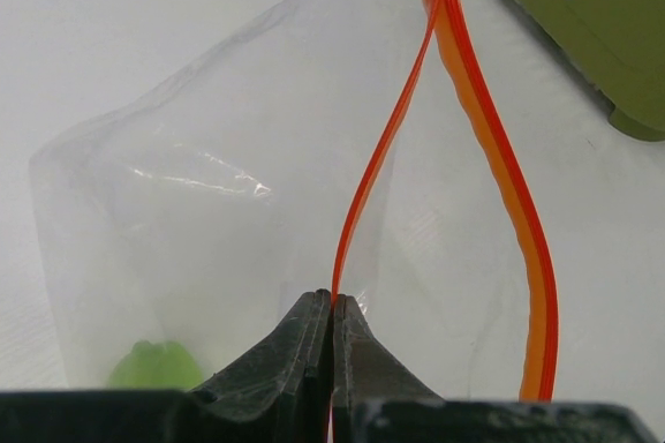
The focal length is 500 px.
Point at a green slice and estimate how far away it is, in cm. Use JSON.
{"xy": [157, 363], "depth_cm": 31.4}
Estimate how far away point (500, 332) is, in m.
0.382
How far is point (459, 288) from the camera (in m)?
0.389
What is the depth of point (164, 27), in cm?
43.2
